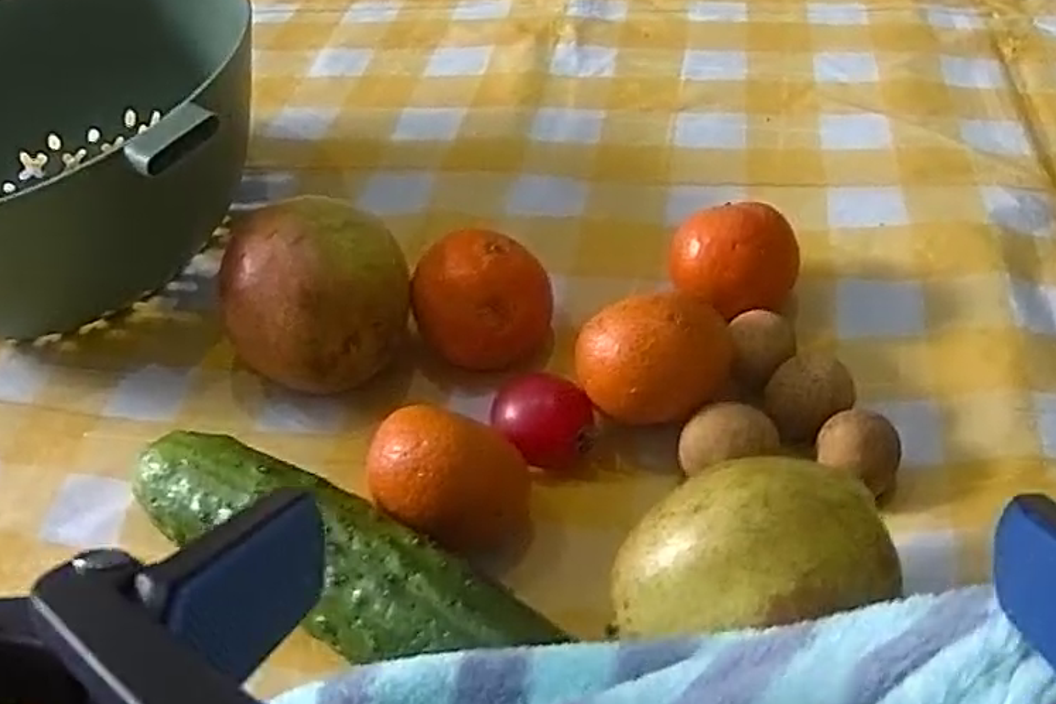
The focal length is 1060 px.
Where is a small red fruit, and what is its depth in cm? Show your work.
Position in the image: (544, 419)
Edges: (510, 382), (580, 452)
Apparent span = √((580 - 510)² + (452 - 382)²) = 99 px
Actual span ≈ 3.0 cm
Distance = focal length × actual span / apparent span = 1060 × 3.0 / 99 = 32.1 cm
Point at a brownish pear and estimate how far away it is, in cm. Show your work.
Position in the image: (314, 296)
Edges: (313, 197), (313, 395)
Apparent span = 395 - 197 = 198 px
Actual span ≈ 6.2 cm
Distance = focal length × actual span / apparent span = 1060 × 6.2 / 198 = 33.2 cm
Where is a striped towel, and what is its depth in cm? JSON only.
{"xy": [679, 699], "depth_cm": 16.8}
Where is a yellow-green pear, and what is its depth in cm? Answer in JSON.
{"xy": [757, 550], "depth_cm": 22.4}
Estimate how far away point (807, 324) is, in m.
0.362
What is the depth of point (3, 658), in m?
0.073
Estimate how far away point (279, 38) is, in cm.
53.9
